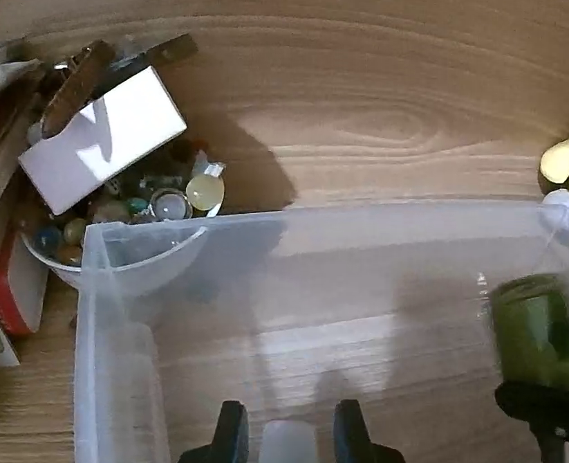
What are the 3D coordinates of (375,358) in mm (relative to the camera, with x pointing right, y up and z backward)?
(48, -66, -212)

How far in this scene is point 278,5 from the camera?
0.726ft

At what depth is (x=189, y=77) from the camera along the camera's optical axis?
0.777 ft

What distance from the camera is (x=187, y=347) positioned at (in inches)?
8.03

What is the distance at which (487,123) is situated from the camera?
30.4 centimetres

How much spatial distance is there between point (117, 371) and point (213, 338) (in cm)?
7.7

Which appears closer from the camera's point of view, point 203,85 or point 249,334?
point 249,334

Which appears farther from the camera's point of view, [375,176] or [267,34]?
[375,176]

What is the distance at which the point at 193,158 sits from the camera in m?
0.224

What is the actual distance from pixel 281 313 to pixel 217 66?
0.483ft

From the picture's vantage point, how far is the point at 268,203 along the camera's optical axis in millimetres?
305

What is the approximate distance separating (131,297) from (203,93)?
0.132 m

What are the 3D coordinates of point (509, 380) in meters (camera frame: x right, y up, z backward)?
(0.099, -0.062, -0.160)

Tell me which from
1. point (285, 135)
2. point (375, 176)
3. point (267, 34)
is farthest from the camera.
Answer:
point (375, 176)

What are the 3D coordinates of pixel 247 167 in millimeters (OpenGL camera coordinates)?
(-24, 44, -284)

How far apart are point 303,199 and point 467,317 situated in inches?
5.57

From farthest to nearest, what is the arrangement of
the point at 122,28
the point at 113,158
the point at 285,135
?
the point at 285,135 → the point at 122,28 → the point at 113,158

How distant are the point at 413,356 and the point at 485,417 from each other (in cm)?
5.3

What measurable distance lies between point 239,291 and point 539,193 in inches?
12.72

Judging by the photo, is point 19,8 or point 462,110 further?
point 462,110

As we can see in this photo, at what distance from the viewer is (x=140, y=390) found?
165 mm

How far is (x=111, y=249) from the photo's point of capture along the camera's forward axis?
0.157 metres

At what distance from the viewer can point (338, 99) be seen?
269mm
